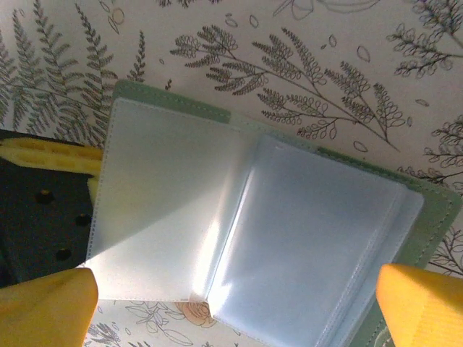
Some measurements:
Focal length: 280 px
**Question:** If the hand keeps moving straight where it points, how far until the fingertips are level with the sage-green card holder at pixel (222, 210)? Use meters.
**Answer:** 0.047 meters

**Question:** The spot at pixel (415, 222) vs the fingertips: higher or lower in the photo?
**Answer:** higher

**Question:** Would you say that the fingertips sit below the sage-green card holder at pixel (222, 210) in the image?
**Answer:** yes

